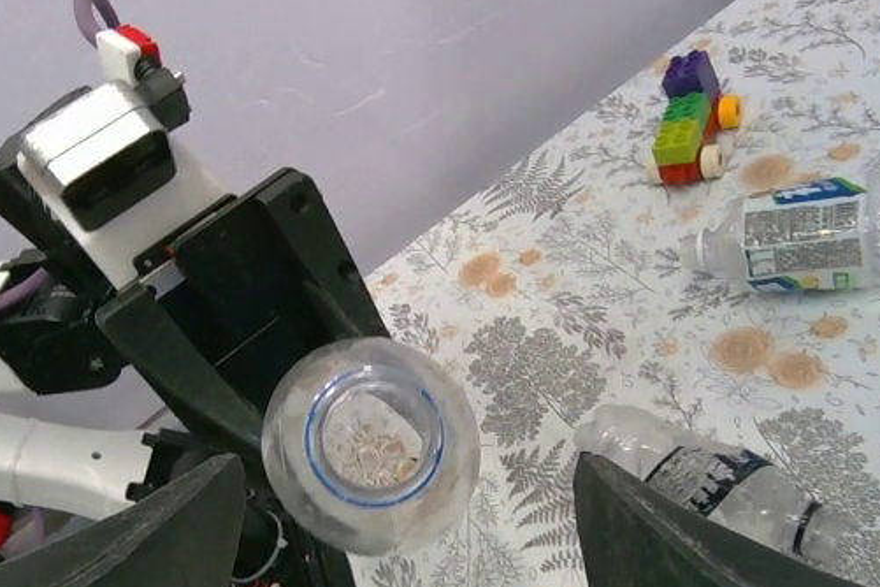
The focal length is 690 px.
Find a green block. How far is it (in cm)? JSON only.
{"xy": [678, 144], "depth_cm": 57.2}
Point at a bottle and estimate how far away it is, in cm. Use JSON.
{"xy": [721, 480], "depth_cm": 38.0}
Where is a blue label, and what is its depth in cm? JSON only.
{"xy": [833, 188], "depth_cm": 43.4}
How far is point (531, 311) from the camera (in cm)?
61.5
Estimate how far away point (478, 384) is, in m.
0.598
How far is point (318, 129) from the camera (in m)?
0.728
